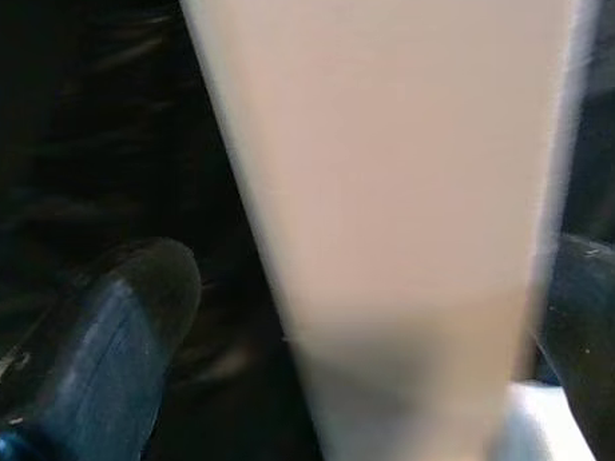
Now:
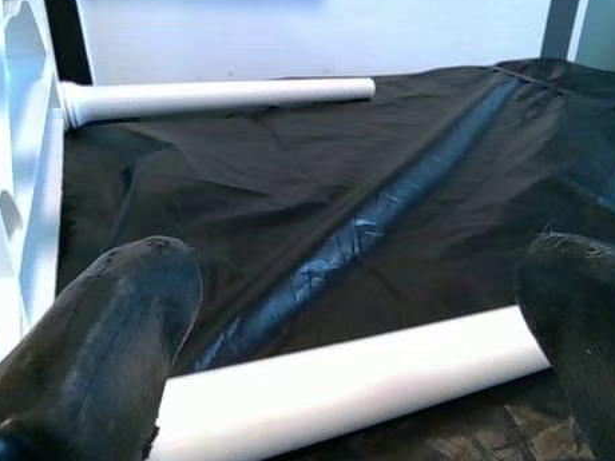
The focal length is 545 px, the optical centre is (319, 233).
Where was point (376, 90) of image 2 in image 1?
out of view
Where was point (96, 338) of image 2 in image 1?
on the gripper
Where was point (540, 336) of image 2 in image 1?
on the gripper
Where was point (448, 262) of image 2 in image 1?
out of view
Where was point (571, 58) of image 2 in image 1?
out of view
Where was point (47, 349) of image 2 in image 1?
on the gripper
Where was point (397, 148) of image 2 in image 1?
out of view
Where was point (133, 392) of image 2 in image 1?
on the gripper
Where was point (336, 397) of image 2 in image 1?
out of view
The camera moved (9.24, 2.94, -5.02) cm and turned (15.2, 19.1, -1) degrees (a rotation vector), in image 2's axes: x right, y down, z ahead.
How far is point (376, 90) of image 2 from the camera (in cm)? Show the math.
Same point in image 1: out of view, so can't triangulate
Depth ≈ 74.1 cm
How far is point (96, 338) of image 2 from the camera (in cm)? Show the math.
Same point in image 1: it moves with the camera, so can't triangulate
Depth ≈ 6.4 cm
